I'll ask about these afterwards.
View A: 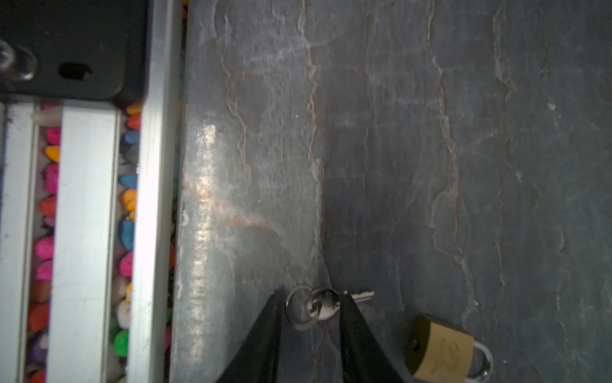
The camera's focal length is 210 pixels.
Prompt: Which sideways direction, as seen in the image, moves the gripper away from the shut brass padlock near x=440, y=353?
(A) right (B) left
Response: B

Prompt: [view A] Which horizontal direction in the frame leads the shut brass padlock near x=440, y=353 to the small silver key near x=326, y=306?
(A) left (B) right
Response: A

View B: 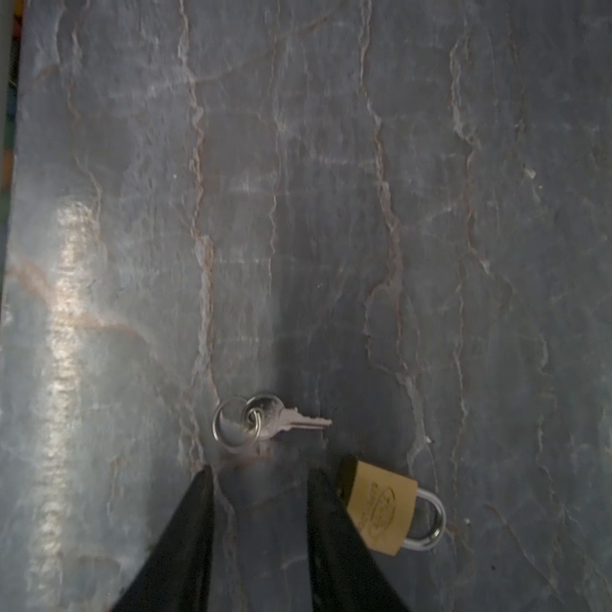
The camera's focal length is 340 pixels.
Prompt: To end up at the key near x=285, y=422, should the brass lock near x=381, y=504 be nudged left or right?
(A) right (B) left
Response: B

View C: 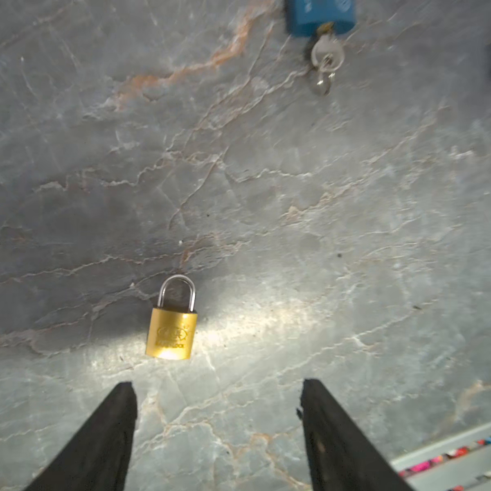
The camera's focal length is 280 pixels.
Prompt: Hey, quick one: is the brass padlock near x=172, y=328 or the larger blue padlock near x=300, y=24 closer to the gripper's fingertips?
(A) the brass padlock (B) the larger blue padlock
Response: A

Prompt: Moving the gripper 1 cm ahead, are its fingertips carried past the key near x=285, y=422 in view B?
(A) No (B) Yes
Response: A

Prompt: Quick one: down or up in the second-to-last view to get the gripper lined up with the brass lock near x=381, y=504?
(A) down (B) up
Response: A

